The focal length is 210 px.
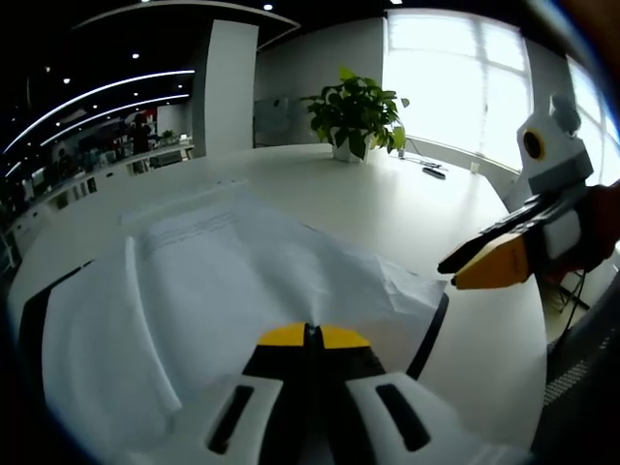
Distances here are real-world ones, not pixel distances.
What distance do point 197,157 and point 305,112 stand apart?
5.630ft

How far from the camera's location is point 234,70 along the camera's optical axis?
1938 mm

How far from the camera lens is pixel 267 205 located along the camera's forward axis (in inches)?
12.16

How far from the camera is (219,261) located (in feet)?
0.56

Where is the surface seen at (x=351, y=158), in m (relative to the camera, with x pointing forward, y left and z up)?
(0.691, -0.139, 0.267)

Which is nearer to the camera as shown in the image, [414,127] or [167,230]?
[167,230]

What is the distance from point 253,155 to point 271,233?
692 millimetres

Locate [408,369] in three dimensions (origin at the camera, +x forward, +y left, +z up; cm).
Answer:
(9.7, -6.0, -8.6)

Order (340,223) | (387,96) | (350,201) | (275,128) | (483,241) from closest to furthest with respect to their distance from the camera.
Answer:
(483,241), (340,223), (350,201), (387,96), (275,128)

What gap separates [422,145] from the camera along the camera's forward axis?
71.71 inches

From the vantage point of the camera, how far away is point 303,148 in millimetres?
1030

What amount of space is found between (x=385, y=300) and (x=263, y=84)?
13.377 ft

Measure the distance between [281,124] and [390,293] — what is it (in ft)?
10.75

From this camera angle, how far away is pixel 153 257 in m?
0.16

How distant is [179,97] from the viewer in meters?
4.33

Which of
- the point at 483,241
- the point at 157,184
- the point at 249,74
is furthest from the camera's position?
the point at 249,74

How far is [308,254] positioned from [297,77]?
3.37 metres

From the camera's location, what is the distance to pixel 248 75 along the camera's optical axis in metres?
2.12

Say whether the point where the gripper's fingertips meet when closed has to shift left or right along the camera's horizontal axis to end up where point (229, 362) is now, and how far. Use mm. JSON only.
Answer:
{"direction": "left", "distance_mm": 50}

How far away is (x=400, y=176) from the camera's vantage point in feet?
1.86

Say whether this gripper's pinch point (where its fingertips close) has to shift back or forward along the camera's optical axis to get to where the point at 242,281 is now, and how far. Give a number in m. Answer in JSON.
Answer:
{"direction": "forward", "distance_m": 0.037}

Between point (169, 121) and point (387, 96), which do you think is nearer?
point (387, 96)

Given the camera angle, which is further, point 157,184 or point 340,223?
point 157,184

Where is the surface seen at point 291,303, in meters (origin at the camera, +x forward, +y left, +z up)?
(0.137, 0.015, -0.050)

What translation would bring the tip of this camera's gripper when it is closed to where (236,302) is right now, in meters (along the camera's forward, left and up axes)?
(0.014, 0.056, 0.010)

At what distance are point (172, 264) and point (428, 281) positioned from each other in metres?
0.23

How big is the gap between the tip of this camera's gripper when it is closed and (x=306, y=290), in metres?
0.04
